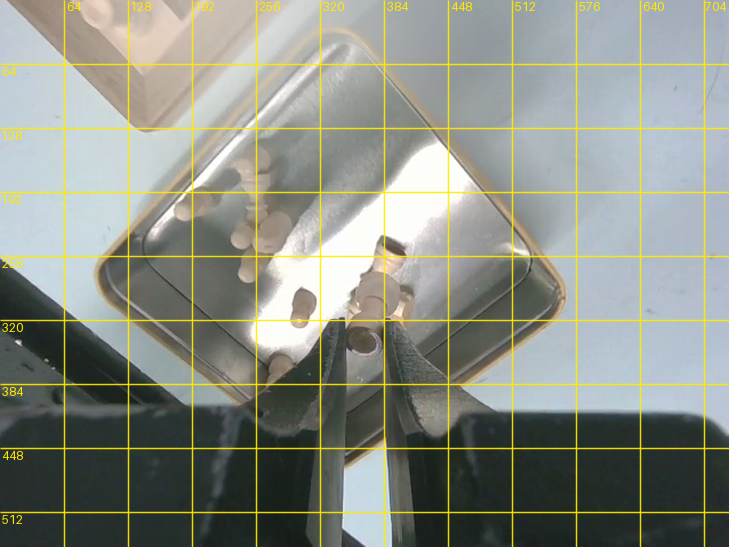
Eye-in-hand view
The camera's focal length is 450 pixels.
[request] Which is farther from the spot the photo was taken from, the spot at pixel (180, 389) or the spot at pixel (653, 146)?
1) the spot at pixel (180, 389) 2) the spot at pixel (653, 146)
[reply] 1)
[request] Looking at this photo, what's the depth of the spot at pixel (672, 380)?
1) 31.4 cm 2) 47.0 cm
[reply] 1)
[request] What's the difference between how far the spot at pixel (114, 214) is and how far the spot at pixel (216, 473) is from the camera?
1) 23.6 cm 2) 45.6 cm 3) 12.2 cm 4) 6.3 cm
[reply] 1)
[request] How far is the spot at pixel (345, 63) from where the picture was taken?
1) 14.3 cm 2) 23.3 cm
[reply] 2)
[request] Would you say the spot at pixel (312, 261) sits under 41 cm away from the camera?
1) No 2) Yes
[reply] 2)
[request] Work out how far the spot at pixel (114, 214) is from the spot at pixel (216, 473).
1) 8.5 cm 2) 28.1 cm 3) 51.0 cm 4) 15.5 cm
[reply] 2)
